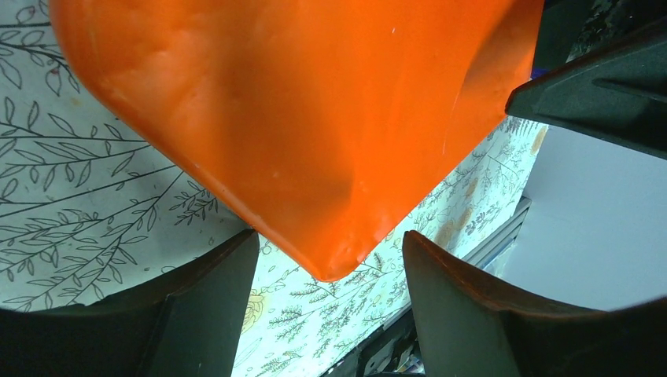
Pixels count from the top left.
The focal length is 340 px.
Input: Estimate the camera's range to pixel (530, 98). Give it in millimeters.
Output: 158 mm
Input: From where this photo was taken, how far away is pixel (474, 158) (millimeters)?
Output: 298 mm
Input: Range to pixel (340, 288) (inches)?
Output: 8.9 in
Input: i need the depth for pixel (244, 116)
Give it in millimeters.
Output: 109 mm
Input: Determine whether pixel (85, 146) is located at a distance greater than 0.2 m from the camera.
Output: no
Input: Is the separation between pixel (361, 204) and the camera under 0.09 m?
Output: no
